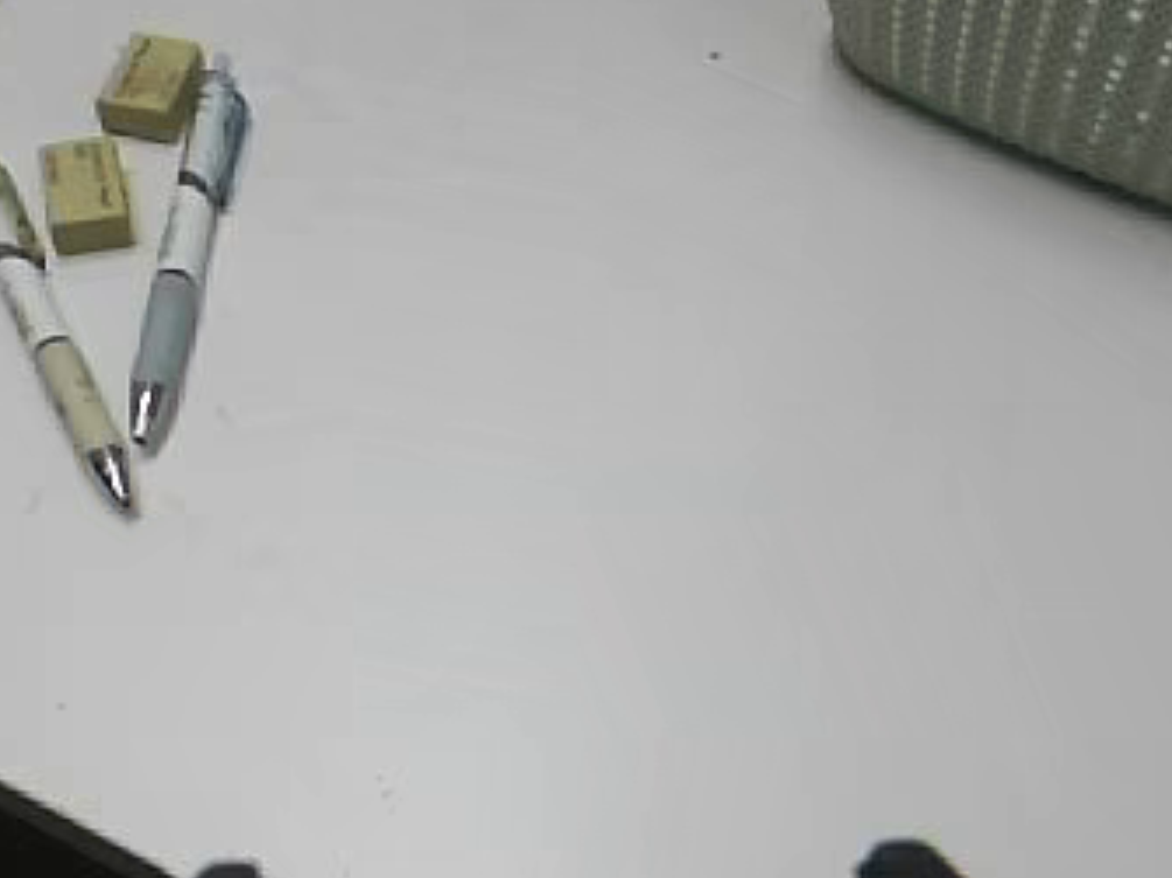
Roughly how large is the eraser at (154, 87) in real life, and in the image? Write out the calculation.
Actual size ≈ 2.4 cm
Edges: (111, 78), (197, 96)
Size in the image = √((197 − 111)² + (96 − 78)²) = 88 px
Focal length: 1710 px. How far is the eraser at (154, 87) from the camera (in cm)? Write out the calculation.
Depth = focal length × actual size ÷ size in the image = 1710 × 2.4 ÷ 88 = 46.6 cm
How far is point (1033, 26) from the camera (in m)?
0.460
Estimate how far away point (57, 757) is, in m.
0.379
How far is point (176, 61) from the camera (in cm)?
49.4
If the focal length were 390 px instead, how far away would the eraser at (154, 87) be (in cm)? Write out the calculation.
Depth = focal length × actual size ÷ size in the image = 390 × 2.4 ÷ 88 = 10.6 cm
